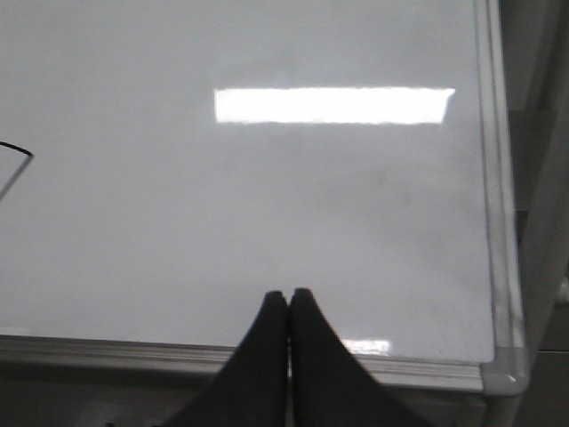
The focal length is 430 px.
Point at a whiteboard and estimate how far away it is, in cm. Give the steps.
Location: (234, 150)
Edge pixels: (18, 181), (484, 181)
Size in the image = 484 − 18 = 466 px
Actual size ≈ 35.0 cm
Depth = focal length × actual size / size in the image = 430 × 35.0 / 466 = 32.3 cm
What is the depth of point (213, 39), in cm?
36.8
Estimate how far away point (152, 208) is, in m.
0.33
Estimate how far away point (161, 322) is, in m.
0.30
